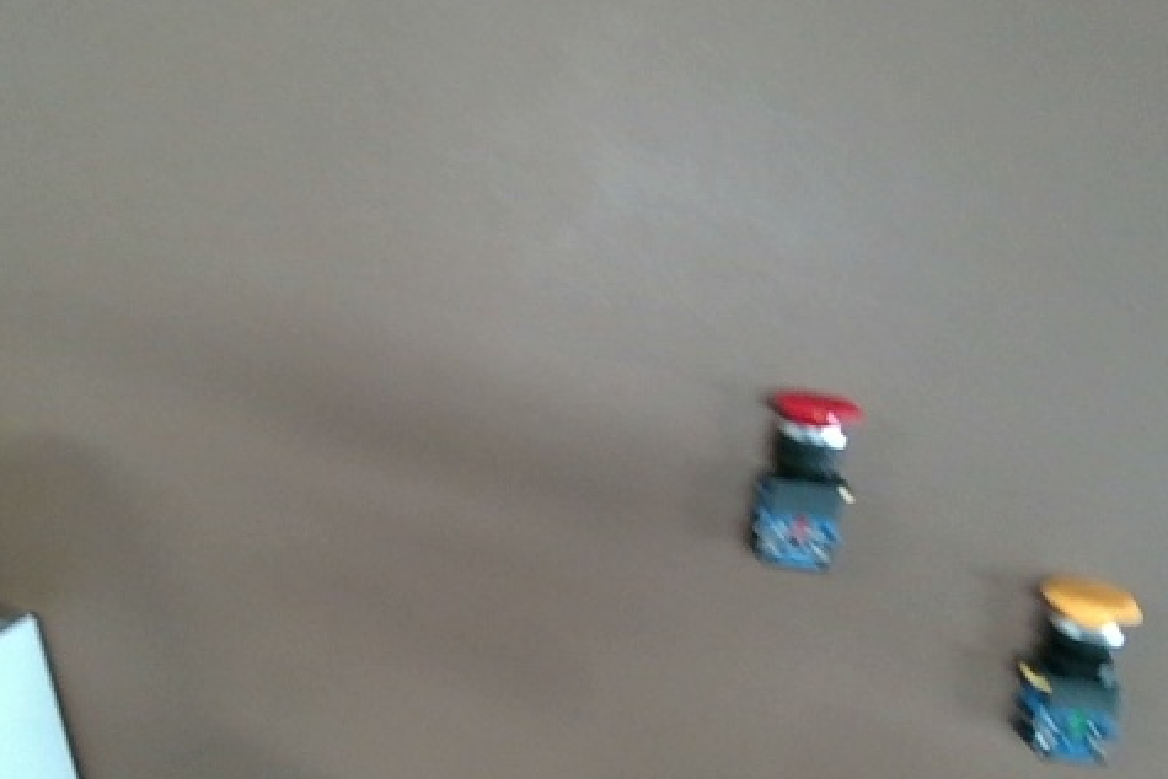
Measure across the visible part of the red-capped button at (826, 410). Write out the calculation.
Real span ≈ 4.1 cm
Opposite edges: (768, 402), (860, 416)
Apparent span = √((860 − 768)² + (416 − 402)²) = 93 px
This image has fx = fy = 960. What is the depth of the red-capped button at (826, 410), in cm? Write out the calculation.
Distance = focal length × real span ÷ apparent span = 960 × 4.1 ÷ 93 = 42.3 cm
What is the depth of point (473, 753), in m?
0.498
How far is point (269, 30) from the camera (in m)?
0.434
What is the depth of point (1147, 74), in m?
0.407
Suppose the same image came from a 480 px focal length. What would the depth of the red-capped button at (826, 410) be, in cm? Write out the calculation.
Distance = focal length × real span ÷ apparent span = 480 × 4.1 ÷ 93 = 21.2 cm
